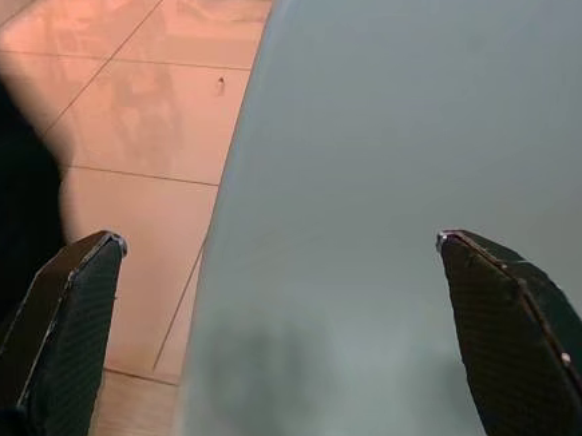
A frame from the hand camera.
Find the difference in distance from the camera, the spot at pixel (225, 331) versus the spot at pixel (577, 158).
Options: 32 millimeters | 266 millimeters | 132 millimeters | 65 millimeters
65 millimeters
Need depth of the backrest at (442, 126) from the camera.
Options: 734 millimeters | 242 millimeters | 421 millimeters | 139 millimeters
421 millimeters
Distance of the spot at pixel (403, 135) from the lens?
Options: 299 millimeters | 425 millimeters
425 millimeters
